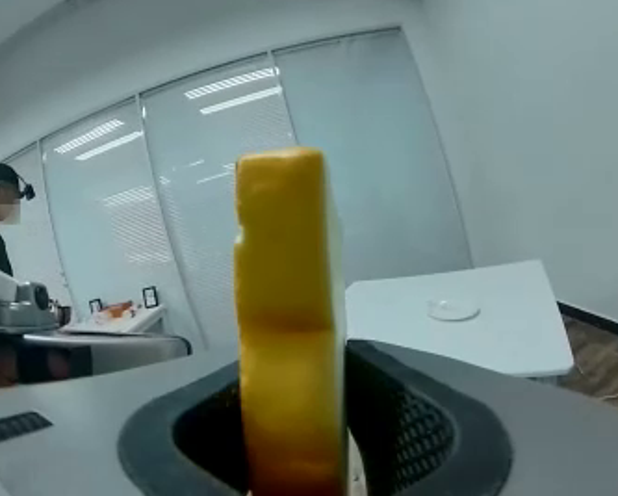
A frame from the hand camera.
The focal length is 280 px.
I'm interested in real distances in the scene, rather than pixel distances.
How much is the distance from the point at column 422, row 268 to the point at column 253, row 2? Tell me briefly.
Straight line: 2.49m.
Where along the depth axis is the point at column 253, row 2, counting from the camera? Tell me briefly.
The camera is 1.71m from the point at column 253, row 2.
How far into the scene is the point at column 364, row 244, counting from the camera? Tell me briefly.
That's 2.01m.
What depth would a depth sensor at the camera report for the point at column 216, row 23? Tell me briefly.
I'd estimate 1.74m.
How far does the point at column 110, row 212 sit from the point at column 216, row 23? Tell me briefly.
approx 1.73m
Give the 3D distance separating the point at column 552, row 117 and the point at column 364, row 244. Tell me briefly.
I get 1.42m.
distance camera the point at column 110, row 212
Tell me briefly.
Somewhere near 1.96m.
